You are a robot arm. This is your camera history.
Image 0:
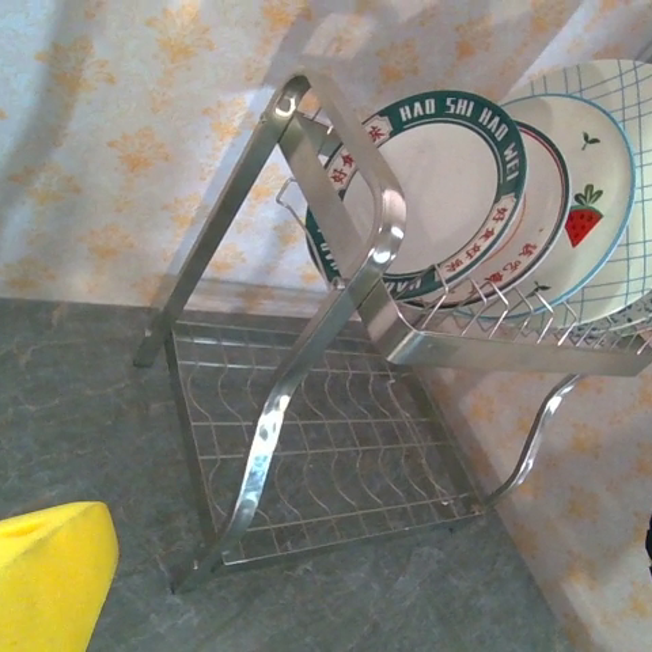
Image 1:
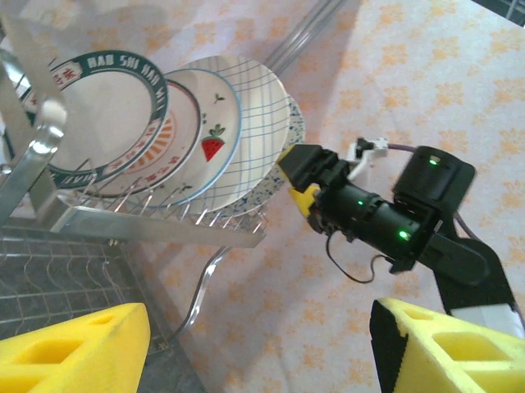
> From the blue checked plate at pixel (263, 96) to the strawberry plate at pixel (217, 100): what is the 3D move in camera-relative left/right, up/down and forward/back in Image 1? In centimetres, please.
Left: 6.1 centimeters, then down: 1.0 centimeters, then back: 1.6 centimeters
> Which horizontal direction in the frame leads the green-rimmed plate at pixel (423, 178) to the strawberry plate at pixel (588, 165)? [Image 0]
Right
